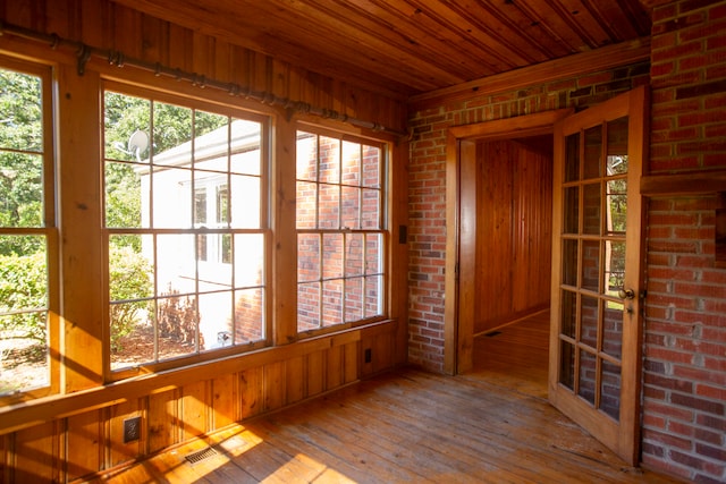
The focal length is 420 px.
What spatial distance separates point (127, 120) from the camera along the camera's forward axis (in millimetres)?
2461

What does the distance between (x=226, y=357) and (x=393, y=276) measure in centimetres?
174

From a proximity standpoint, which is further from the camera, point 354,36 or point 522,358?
point 522,358

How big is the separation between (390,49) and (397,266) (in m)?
1.91

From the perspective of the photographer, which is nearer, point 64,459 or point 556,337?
point 64,459

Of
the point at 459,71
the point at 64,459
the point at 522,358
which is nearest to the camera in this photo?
the point at 64,459

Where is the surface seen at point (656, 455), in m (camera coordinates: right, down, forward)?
(1.63, 1.19, 2.35)

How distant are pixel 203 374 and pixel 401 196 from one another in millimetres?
2325

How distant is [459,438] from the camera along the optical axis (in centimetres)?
271

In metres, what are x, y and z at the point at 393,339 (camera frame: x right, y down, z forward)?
(0.29, 0.93, 4.00)

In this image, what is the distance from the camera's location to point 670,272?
231cm

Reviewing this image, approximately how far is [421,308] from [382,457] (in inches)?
68.7

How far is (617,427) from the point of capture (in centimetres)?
250

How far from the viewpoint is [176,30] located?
2.47 m

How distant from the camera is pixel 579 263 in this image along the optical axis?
2.90m

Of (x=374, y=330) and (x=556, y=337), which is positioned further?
(x=374, y=330)

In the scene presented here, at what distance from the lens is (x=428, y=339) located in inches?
157

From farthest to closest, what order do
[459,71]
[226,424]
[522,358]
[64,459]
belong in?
[522,358]
[459,71]
[226,424]
[64,459]

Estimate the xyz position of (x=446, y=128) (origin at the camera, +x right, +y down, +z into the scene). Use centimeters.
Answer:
(76, -103, 383)

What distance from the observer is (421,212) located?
403 centimetres

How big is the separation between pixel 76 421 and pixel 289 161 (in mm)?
1992

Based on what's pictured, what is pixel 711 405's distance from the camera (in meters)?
2.17

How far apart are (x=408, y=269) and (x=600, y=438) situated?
2055 mm
